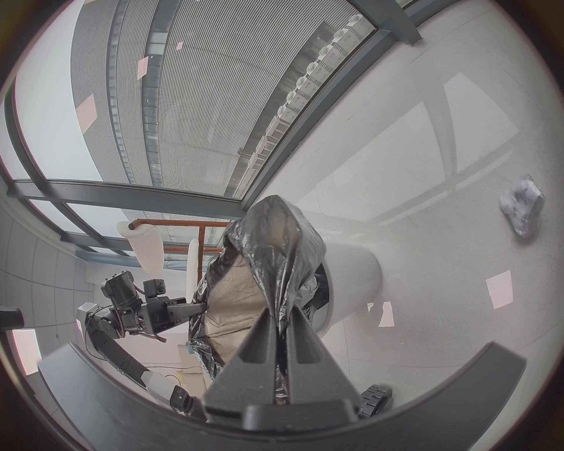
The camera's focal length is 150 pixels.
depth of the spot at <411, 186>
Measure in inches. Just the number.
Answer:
11.4
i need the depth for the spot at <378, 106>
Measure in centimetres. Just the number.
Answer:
34.3
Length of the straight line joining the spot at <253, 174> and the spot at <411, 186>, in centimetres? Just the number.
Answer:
84.9
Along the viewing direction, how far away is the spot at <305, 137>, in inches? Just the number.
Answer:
25.2
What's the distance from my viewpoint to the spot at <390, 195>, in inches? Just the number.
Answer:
13.3
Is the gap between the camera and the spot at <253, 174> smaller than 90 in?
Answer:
yes
